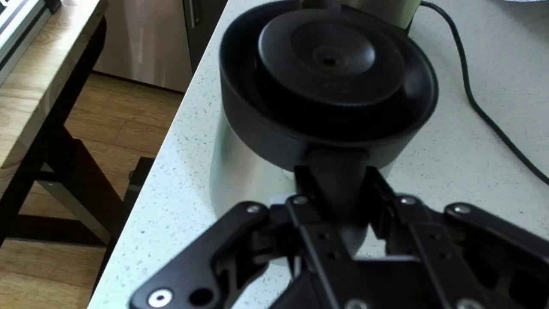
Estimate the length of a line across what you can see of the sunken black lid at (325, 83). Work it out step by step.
Physical span ≈ 11.5 cm
Edges: (221, 87), (436, 80)
Apparent span = √((436 - 221)² + (87 - 80)²) = 215 px
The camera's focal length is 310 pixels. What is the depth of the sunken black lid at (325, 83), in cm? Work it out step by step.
Depth = focal length · physical span / apparent span = 310 · 11.5 / 215 = 16.6 cm
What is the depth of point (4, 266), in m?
1.045
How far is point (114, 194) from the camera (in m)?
0.854
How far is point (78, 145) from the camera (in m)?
0.635
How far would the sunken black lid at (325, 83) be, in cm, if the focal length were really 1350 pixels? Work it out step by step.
Depth = focal length · physical span / apparent span = 1350 · 11.5 / 215 = 72.2 cm
